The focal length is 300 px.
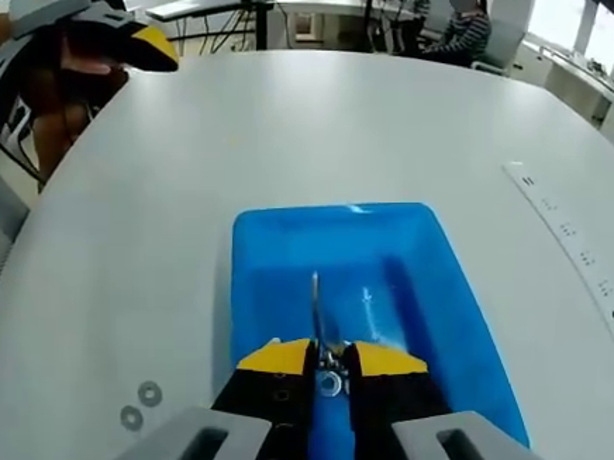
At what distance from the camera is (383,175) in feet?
0.926

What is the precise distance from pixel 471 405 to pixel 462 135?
35.0cm

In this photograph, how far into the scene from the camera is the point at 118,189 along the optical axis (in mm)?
256

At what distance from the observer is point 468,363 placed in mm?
130

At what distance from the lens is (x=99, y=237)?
0.215m

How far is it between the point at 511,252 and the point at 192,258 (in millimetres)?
268

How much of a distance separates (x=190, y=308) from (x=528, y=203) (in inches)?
13.63

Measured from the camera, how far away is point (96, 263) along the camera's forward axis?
0.649 ft

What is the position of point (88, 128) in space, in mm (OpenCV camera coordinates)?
(-335, -142, 340)

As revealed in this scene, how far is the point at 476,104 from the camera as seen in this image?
1.454 ft

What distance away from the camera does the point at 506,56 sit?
1.478 metres

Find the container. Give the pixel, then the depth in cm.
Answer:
(368, 234), 19.1 cm

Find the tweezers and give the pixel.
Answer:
(314, 308)

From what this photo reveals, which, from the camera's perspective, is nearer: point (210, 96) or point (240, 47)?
point (210, 96)

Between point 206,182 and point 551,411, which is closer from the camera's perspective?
point 551,411

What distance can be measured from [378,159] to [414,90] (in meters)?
0.252

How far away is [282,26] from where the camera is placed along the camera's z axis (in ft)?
7.260

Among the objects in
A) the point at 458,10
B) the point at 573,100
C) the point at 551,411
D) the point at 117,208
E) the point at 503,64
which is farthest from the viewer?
the point at 573,100

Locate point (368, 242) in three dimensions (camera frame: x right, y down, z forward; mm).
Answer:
(41, 9, 196)
